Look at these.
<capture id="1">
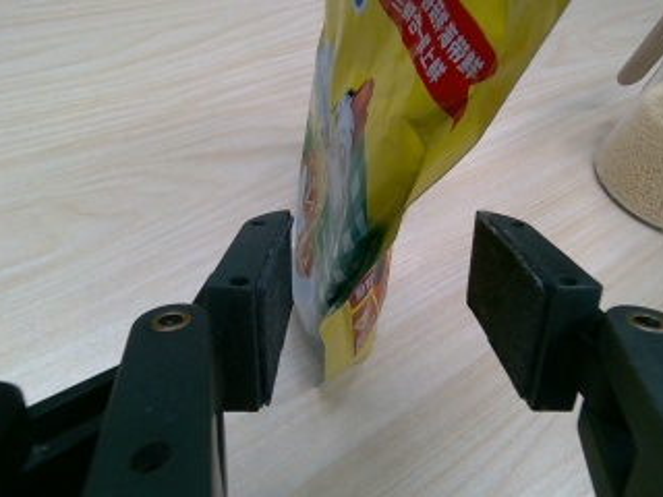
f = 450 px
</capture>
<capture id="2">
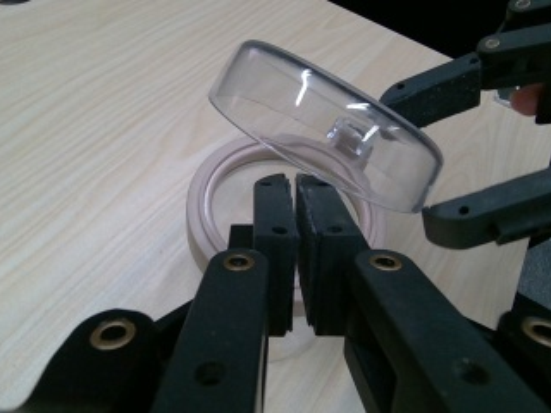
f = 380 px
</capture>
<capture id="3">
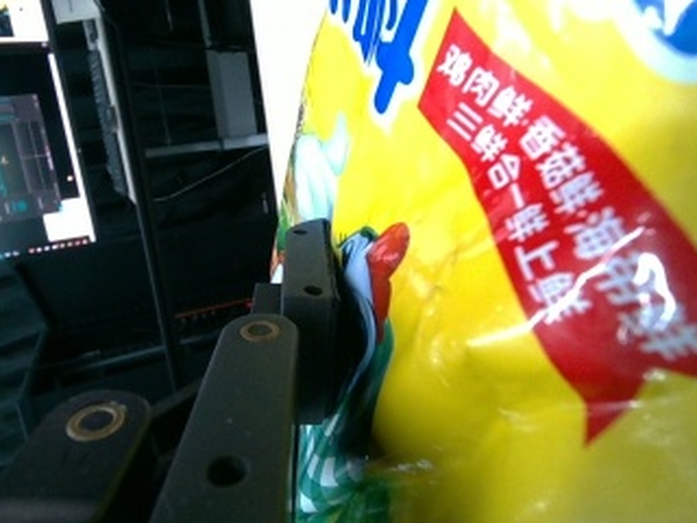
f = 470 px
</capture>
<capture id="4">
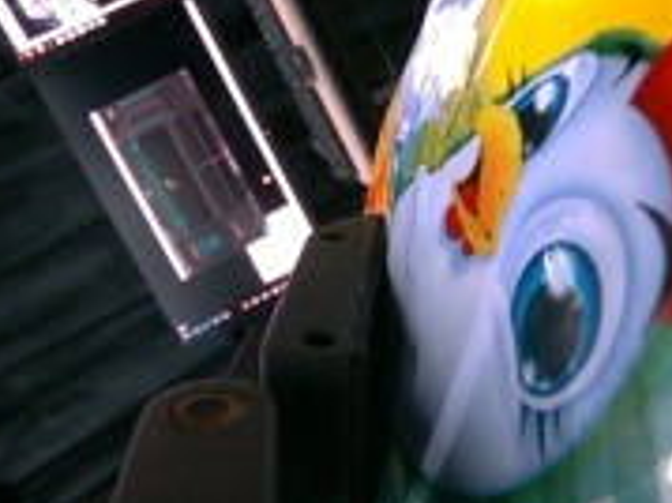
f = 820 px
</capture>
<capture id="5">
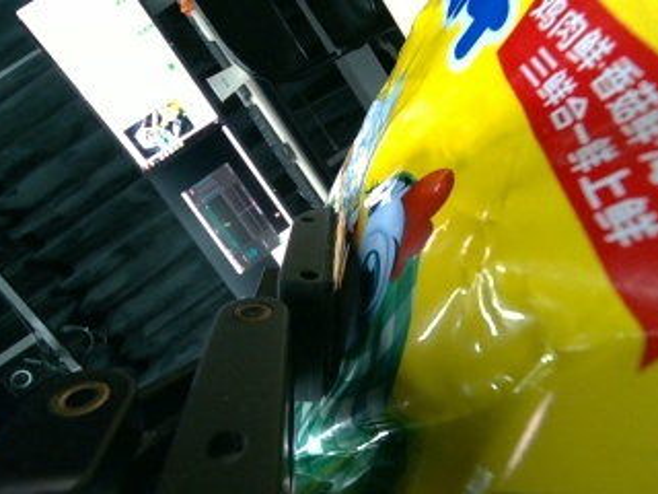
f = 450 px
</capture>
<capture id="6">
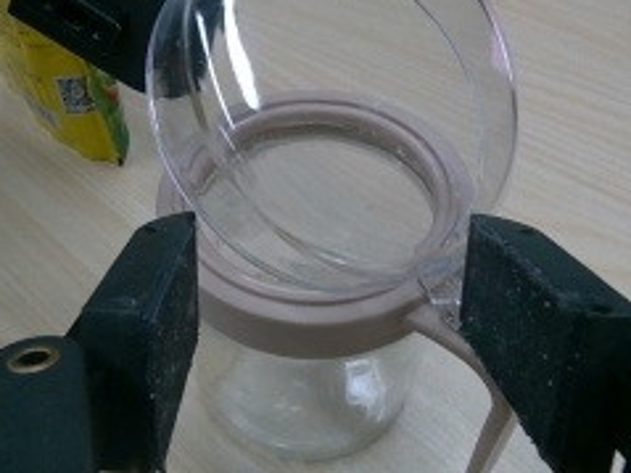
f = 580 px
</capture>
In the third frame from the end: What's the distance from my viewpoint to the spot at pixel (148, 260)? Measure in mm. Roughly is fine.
1829mm.
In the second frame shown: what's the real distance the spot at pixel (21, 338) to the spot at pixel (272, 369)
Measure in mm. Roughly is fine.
133mm.
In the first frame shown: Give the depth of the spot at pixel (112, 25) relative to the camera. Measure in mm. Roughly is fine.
281mm.
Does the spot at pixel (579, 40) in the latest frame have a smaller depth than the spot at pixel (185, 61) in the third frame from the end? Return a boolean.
True
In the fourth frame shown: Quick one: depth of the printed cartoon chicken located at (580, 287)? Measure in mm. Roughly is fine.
72mm.
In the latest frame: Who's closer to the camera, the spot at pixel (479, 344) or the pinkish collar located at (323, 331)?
The spot at pixel (479, 344).
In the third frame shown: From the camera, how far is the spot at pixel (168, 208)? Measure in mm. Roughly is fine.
1887mm.
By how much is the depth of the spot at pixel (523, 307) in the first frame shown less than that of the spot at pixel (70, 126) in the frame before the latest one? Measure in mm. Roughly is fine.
2106mm.
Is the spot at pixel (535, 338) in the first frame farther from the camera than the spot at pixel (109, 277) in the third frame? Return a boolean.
False
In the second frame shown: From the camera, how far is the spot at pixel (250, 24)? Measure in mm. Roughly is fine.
399mm.
